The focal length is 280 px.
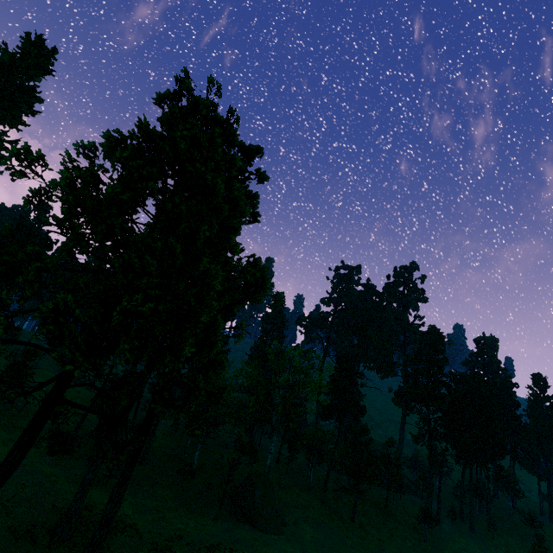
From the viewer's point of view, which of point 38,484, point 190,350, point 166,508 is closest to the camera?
point 190,350

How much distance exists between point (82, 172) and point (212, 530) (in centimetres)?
3837

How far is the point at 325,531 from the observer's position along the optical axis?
3909cm

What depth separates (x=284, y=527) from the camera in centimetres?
3709

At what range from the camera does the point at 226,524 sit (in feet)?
111

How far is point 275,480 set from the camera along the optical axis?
153 feet

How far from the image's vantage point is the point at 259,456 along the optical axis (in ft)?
196

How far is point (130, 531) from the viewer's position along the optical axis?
1047 inches

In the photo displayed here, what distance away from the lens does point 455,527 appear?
5384 centimetres

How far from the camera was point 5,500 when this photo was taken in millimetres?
23156

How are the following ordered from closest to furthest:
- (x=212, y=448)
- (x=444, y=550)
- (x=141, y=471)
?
(x=141, y=471) → (x=444, y=550) → (x=212, y=448)

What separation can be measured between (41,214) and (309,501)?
9174 cm

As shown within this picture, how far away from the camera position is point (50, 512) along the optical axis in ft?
78.6

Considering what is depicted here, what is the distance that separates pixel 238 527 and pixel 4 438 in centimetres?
2919

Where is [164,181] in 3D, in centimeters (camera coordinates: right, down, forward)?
(-605, -512, 1496)

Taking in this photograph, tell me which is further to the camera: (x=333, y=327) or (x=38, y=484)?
(x=333, y=327)

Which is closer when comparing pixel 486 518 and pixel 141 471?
pixel 141 471

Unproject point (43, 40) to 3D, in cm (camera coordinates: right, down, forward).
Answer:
(-4814, -4885, 5716)

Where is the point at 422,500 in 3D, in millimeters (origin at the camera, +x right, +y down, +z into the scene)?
(32170, 49543, 61094)

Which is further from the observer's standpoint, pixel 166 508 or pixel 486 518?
pixel 486 518

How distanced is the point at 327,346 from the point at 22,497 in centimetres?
6308

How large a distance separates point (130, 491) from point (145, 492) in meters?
1.89

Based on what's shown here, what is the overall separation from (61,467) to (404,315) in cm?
7693
